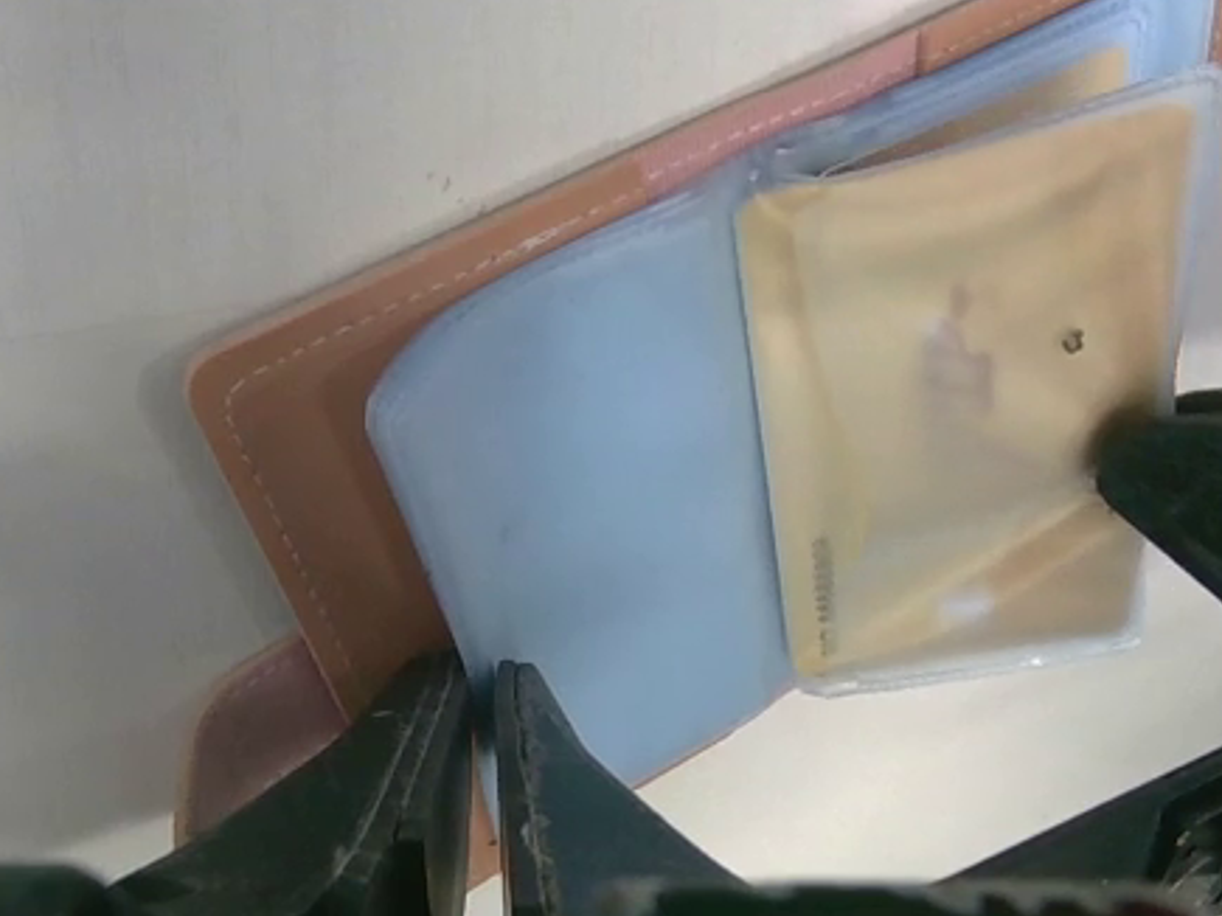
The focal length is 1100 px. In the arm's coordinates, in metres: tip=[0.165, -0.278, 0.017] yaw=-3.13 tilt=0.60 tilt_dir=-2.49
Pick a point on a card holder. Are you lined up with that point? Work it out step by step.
Card holder: at (566, 431)
Spot straight below the gripper: (453, 642)
Gap right in the image ~ 0.014 m
Gap up in the image ~ 0.032 m
Image right, in the arm's axes = (cos(yaw), sin(yaw)) = (cos(-3.13), sin(-3.13)) = (-1.000, -0.012)
Image up, in the arm's axes = (-sin(yaw), cos(yaw)) = (0.012, -1.000)
Move = gap right * image right + gap up * image up = 0.014 * (-1.000, -0.012) + 0.032 * (0.012, -1.000) = (-0.014, -0.032) m
New position = tip + move = (0.165, -0.278) + (-0.014, -0.032) = (0.151, -0.310) m
Length of the move = sqrt((-0.014)**2 + (-0.032)**2) = 0.035 m
Lined up (within 0.02 m)? 0.035 >= 0.02, so no
